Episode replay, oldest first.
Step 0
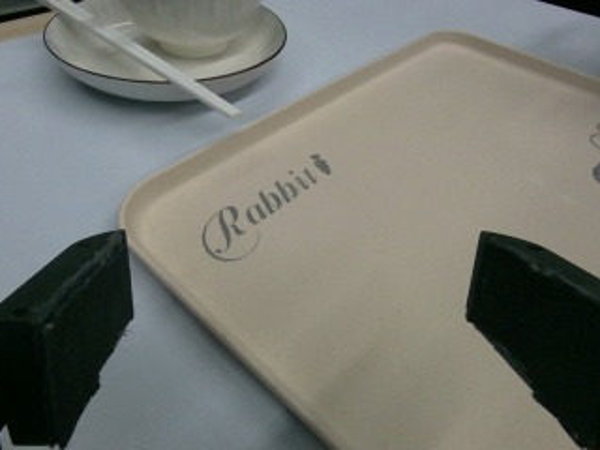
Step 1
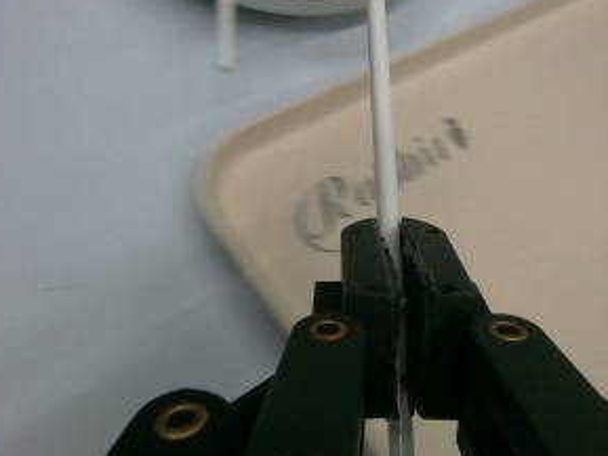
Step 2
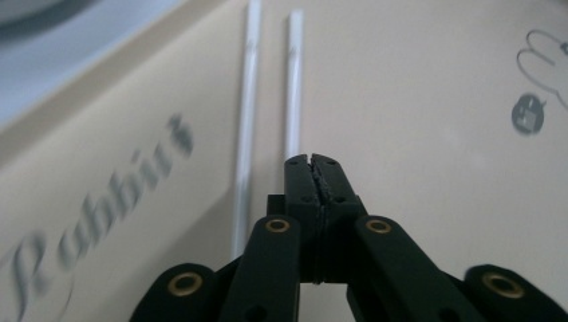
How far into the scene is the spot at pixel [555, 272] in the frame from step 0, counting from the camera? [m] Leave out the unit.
0.079
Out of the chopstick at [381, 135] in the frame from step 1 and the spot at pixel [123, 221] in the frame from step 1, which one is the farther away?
spot at pixel [123, 221] in the frame from step 1
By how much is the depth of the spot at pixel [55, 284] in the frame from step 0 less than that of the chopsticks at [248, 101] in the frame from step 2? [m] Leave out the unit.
0.084
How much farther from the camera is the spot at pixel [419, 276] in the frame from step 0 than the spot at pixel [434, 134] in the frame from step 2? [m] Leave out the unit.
0.054
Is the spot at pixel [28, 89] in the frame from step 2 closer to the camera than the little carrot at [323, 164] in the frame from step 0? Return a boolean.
true
